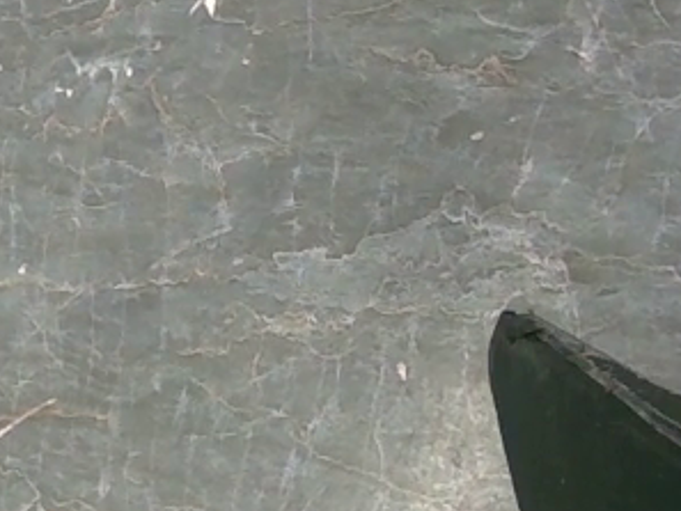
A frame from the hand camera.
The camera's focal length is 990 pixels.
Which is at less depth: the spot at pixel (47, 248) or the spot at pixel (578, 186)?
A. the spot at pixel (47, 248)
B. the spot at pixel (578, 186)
B
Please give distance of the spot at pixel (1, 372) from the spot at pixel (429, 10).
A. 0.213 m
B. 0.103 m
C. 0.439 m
A
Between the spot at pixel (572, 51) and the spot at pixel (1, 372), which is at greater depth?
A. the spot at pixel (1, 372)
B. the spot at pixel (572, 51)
A
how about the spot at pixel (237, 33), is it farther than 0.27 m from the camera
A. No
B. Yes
B
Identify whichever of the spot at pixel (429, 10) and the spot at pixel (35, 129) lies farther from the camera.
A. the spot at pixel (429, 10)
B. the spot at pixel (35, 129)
B
